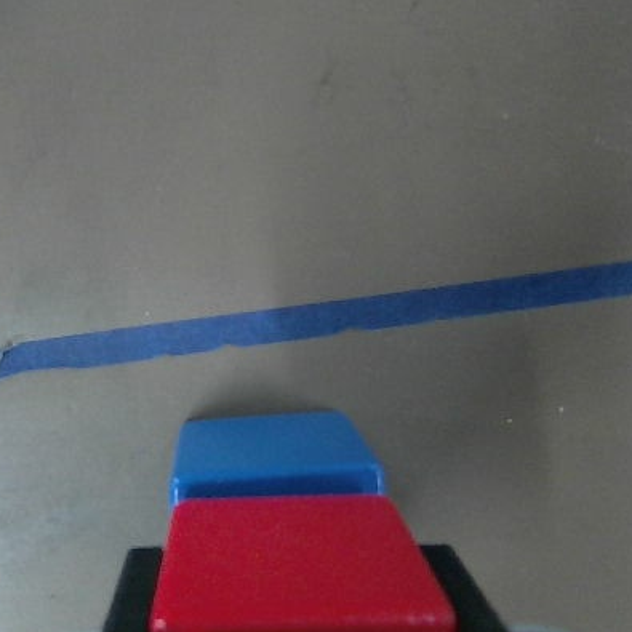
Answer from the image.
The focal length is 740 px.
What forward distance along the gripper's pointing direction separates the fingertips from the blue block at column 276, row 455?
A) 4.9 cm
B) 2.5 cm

B) 2.5 cm

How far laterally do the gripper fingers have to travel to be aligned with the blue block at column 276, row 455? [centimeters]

0.2 cm left

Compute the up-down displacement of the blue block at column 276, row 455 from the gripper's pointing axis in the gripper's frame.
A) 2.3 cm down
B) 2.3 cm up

B) 2.3 cm up

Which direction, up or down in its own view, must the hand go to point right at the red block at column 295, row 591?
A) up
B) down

A) up

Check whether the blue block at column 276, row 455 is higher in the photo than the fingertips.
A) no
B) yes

B) yes

